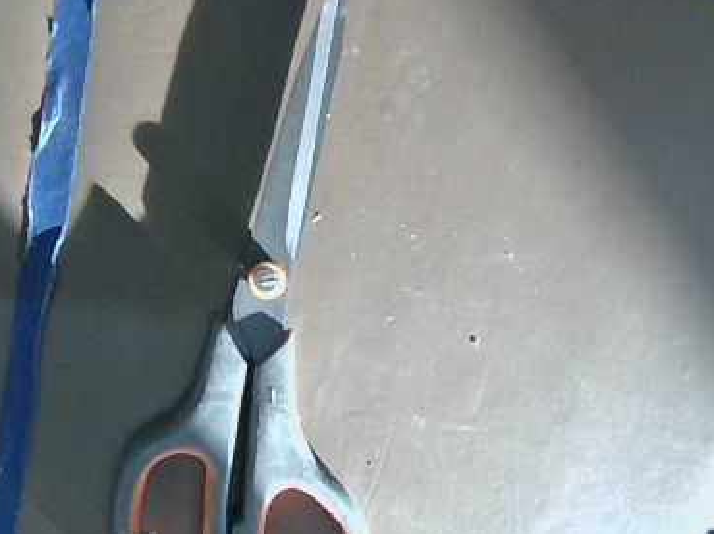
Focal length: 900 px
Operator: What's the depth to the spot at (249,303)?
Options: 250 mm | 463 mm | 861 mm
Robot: 250 mm
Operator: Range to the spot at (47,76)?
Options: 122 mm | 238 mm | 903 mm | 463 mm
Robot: 238 mm
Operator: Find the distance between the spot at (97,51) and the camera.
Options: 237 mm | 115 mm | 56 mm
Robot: 237 mm
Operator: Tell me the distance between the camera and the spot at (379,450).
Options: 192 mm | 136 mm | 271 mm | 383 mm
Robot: 271 mm
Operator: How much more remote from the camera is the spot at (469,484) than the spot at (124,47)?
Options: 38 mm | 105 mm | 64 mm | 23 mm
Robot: 38 mm
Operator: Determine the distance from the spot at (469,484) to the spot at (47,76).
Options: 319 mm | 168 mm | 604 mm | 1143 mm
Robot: 168 mm
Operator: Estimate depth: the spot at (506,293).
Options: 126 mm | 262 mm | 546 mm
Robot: 262 mm
